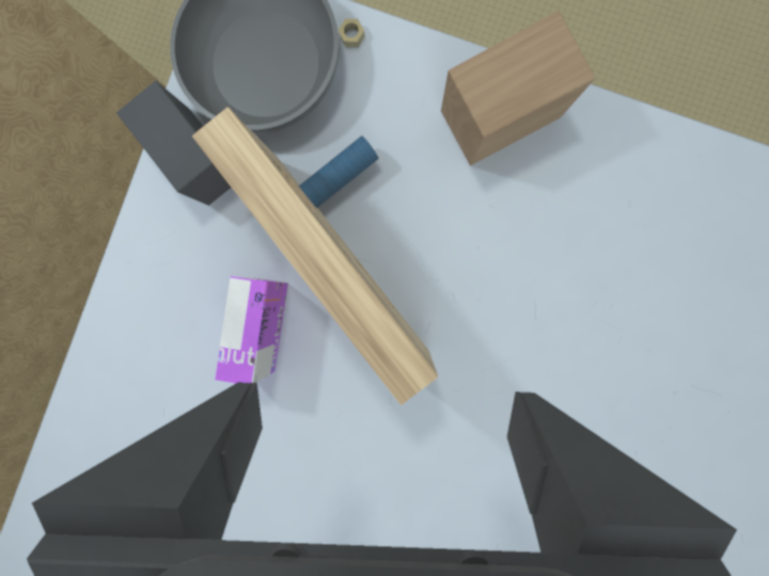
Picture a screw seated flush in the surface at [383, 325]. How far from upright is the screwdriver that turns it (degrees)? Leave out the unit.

0

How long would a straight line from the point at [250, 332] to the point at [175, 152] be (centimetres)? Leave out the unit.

12.4

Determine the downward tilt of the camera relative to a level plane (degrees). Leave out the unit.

87

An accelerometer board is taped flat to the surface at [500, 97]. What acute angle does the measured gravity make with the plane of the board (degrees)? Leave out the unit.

90

